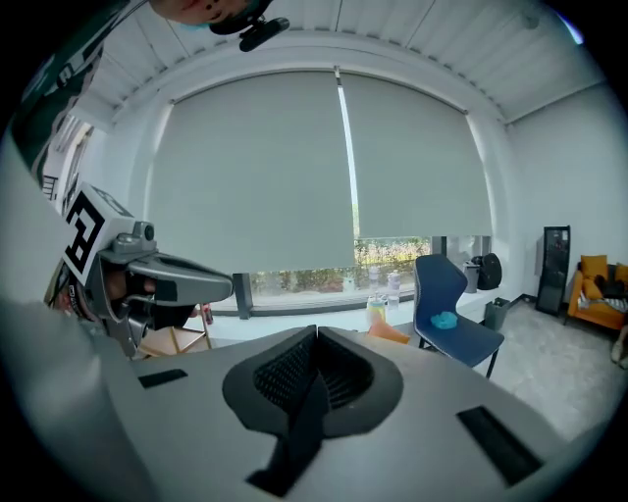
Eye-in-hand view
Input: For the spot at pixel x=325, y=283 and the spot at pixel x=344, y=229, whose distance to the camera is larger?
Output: spot at pixel x=325, y=283
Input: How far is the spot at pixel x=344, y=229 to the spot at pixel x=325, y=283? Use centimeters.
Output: 47.2
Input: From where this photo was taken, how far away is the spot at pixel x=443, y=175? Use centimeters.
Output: 103.5
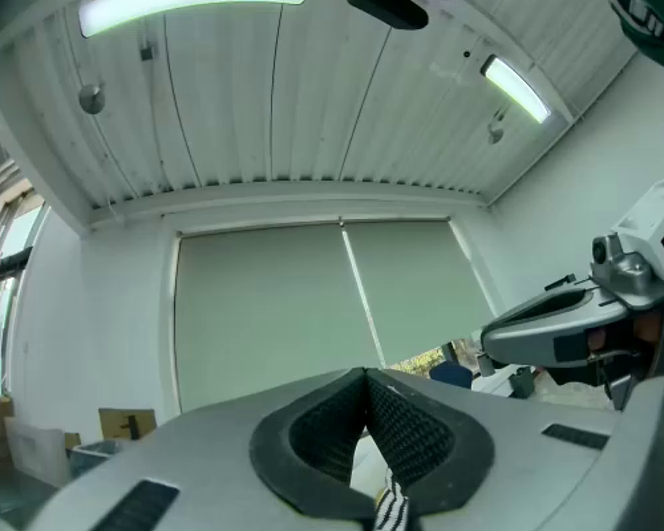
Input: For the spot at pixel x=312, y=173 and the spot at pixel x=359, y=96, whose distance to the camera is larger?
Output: spot at pixel x=312, y=173
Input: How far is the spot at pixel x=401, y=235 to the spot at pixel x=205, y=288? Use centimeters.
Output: 233.3
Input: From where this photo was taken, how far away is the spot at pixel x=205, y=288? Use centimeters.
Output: 177.7
